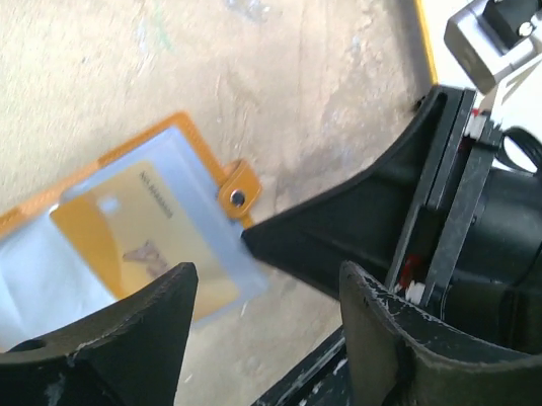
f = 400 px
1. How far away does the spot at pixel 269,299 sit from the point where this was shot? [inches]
10.5
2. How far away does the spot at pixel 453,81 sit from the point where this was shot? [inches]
14.5
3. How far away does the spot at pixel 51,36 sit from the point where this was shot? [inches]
7.7
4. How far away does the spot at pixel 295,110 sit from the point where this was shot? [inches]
11.5
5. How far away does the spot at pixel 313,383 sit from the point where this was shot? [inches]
11.2
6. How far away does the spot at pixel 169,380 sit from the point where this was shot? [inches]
4.4
